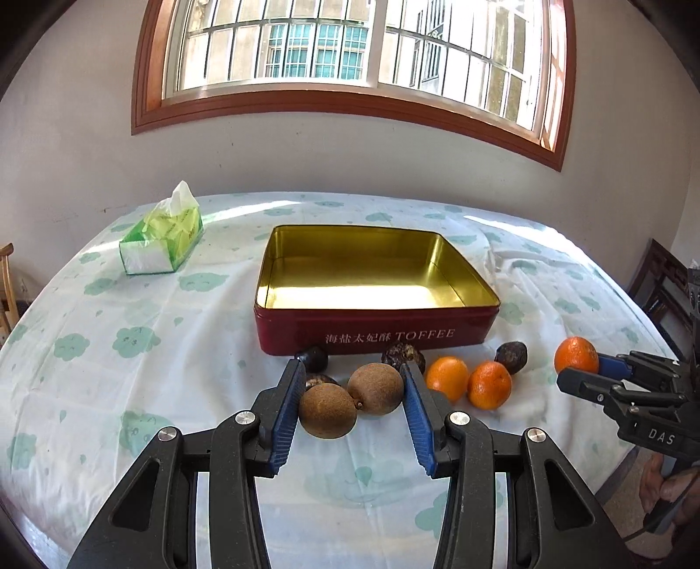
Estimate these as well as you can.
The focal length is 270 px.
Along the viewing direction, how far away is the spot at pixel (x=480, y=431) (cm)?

About 7.0 cm

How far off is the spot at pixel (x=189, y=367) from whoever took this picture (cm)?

About 19.9 cm

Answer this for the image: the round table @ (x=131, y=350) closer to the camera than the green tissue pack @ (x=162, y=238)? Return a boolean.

True

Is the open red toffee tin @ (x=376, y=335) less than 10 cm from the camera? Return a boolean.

False

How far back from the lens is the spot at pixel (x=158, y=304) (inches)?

About 10.2 in

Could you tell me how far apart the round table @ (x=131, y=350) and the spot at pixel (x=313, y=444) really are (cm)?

About 20.3 cm

